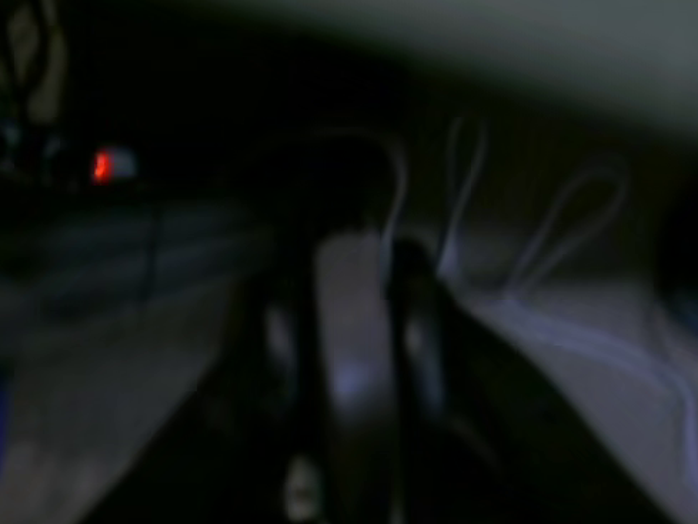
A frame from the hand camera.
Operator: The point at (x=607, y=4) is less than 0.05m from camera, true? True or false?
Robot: false
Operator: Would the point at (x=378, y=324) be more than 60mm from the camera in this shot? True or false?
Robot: true
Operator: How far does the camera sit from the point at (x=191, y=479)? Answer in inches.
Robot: The depth is 2.9in.
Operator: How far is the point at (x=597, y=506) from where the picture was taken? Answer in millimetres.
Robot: Around 68mm.
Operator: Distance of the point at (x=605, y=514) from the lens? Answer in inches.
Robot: The camera is 2.6in from the point at (x=605, y=514).
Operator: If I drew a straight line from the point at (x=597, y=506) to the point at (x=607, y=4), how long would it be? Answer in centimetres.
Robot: Looks like 6.9cm.
